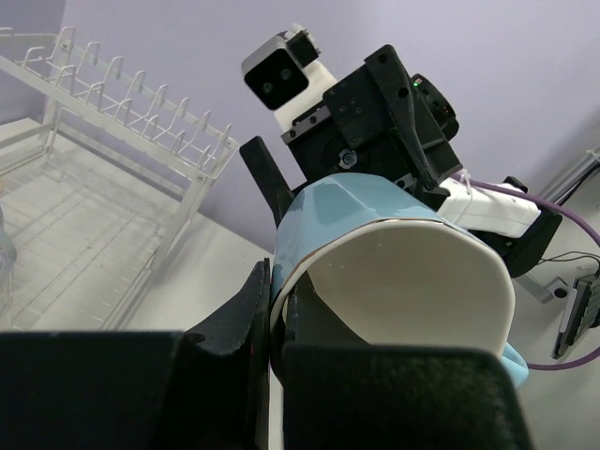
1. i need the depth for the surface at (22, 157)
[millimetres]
577 millimetres.
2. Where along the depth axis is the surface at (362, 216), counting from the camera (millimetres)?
120 millimetres.
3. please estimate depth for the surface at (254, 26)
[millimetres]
668 millimetres.
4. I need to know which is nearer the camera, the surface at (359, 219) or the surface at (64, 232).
The surface at (359, 219).
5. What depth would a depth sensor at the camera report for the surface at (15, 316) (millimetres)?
449 millimetres.
